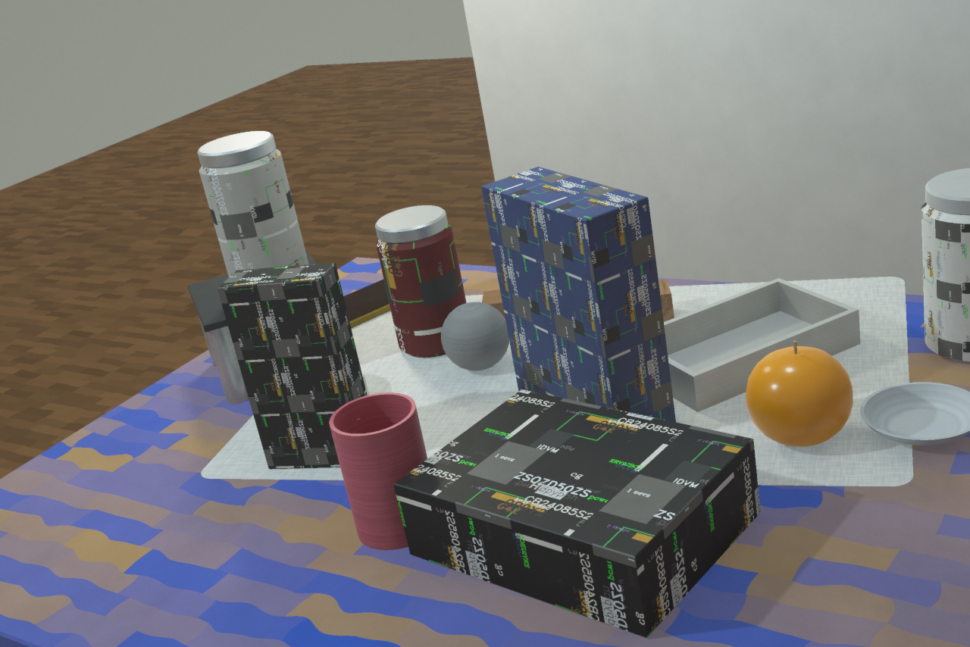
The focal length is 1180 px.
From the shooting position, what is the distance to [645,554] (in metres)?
0.730

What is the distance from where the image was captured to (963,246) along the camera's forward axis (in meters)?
0.946

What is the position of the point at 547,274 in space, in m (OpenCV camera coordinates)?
(0.051, -0.040, 0.963)

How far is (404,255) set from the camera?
3.755ft

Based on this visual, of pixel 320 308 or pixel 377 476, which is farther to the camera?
pixel 320 308

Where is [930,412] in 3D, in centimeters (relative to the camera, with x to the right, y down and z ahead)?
(35.0, 7.0, 92.6)

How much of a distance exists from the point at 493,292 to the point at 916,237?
57.4 cm

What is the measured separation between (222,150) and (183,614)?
0.457 meters

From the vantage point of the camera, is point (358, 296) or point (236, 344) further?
point (358, 296)

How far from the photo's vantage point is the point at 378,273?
1447 millimetres

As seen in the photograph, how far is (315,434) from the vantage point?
1.008m

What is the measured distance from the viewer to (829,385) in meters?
0.881

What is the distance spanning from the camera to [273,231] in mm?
1140

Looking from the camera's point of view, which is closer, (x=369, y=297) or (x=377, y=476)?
(x=377, y=476)

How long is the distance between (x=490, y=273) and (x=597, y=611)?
0.668 metres

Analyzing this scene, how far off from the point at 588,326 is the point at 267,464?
0.315 meters

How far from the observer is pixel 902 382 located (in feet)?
3.226
